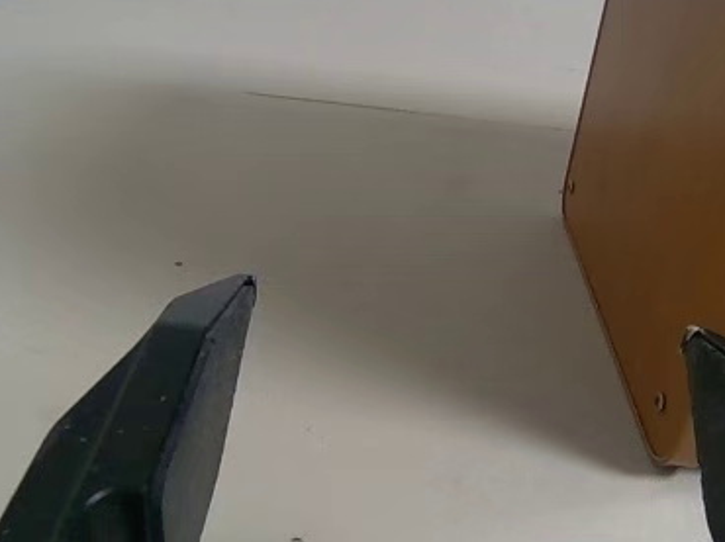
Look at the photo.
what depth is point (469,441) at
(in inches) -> Looks like 7.7 inches.
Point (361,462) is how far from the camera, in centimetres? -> Depth: 18.8 centimetres.
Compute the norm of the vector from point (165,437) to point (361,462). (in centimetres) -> Just about 12.1 centimetres.
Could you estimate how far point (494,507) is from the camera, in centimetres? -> Approximately 17.8 centimetres.
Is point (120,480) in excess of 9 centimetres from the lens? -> Nope.
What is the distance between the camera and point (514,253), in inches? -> The depth is 10.8 inches.
